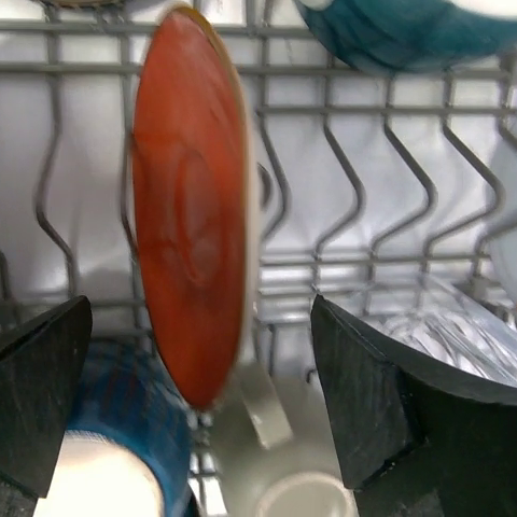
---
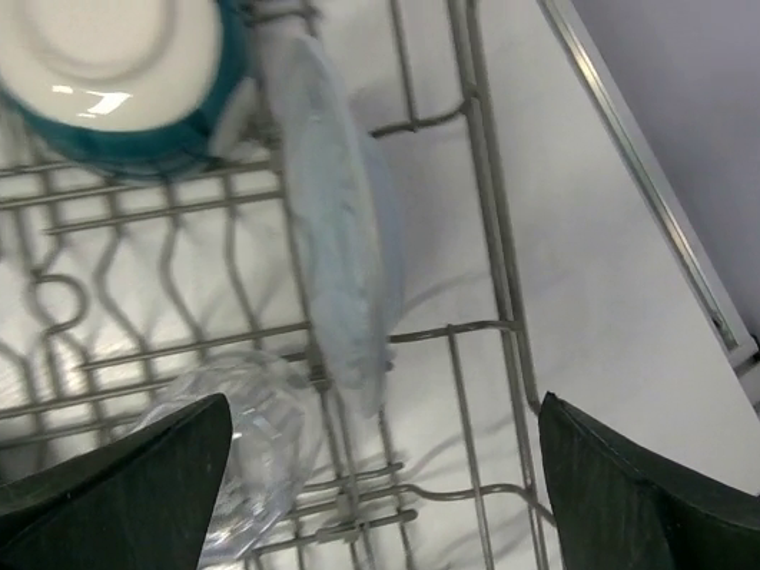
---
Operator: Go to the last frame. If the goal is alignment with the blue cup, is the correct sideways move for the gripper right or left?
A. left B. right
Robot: A.
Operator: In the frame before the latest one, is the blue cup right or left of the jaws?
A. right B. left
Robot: A.
